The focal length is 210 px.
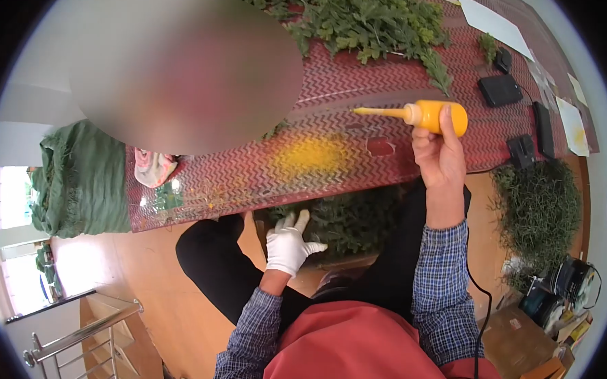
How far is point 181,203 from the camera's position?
1.567 ft

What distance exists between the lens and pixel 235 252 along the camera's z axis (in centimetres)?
48.3

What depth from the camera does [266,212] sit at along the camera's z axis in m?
0.699

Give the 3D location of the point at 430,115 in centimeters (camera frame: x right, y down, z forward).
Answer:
(17.0, -10.5, 23.5)

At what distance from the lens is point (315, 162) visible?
41.0 cm

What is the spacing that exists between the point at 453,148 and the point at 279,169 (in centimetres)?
31.6

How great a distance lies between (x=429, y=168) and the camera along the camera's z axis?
0.814 feet

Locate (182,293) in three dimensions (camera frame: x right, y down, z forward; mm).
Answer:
(-687, 570, 931)

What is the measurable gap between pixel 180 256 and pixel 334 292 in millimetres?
416

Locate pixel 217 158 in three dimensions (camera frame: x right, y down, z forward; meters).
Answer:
(-0.198, -0.074, 0.455)

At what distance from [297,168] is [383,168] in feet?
0.550

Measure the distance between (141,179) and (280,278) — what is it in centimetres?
52.8

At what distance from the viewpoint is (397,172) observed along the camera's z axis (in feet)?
1.237

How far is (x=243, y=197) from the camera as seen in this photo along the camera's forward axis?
0.436 metres

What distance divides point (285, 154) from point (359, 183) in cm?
15.6

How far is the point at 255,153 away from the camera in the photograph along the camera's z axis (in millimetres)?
435

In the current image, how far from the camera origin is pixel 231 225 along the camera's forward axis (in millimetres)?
521

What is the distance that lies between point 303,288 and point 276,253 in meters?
0.419
